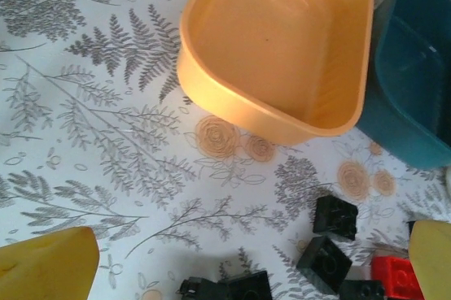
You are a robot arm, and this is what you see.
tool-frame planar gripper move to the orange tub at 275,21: 29 mm right and 21 mm up
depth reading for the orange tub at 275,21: 351 mm
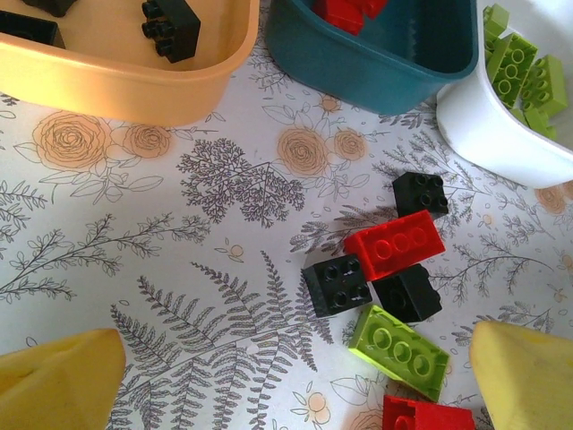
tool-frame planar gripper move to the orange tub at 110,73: 84 mm left and 61 mm up
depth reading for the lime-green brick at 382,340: 219 mm
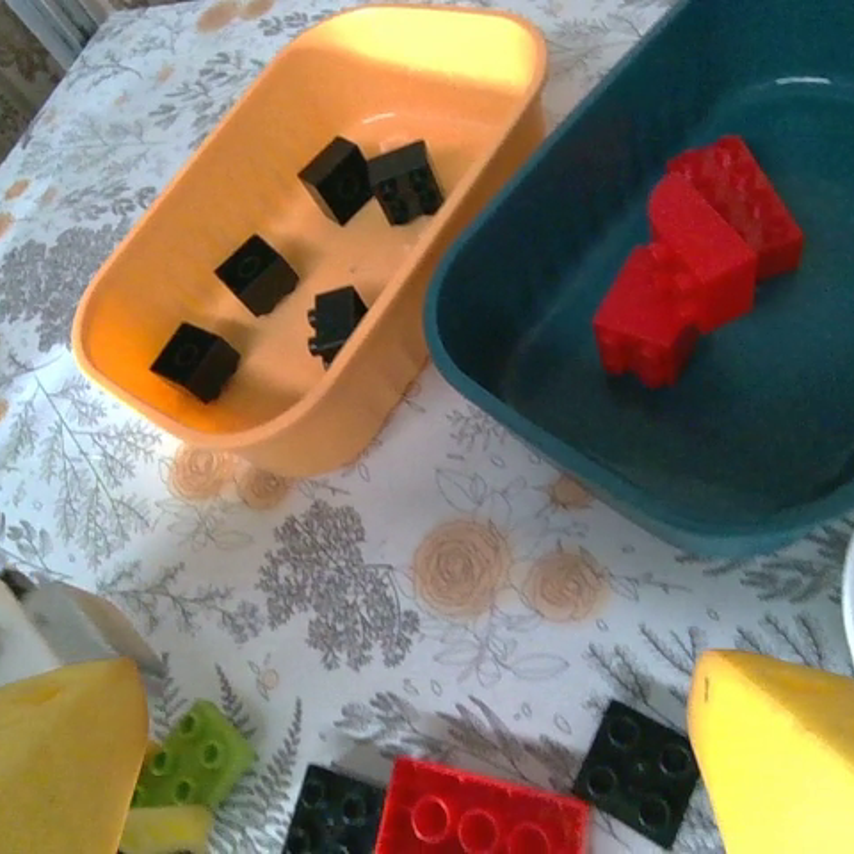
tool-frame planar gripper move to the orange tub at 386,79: 11 mm left and 84 mm up
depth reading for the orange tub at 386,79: 388 mm
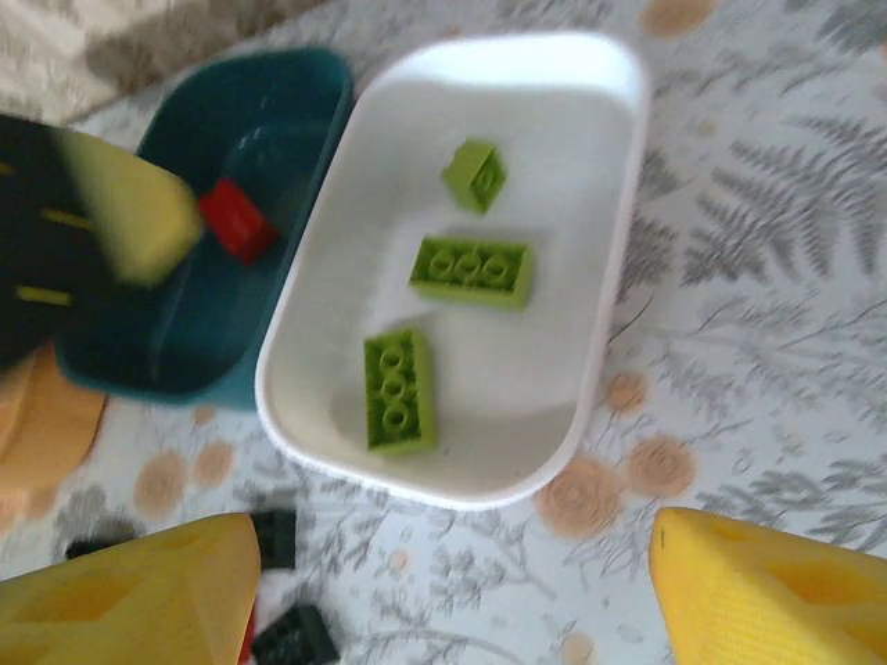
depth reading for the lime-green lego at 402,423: 274 mm
